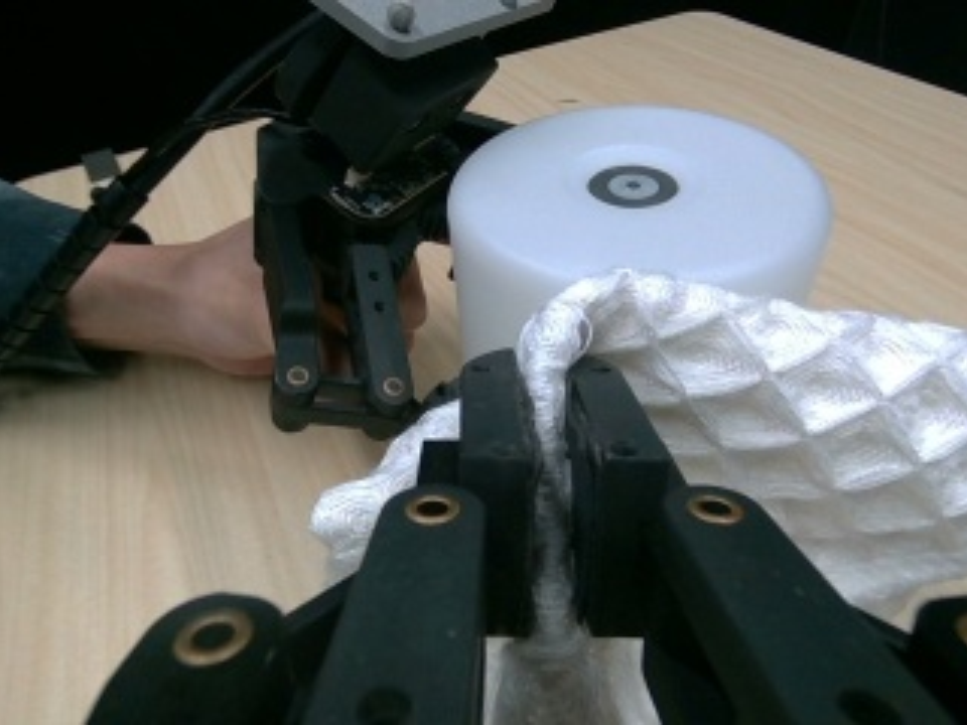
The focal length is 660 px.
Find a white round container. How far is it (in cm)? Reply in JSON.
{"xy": [639, 212], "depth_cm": 13.7}
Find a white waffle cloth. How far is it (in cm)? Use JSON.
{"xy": [805, 409], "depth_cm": 9.9}
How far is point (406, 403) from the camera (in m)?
0.160
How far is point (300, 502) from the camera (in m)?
0.235
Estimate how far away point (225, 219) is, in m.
0.387
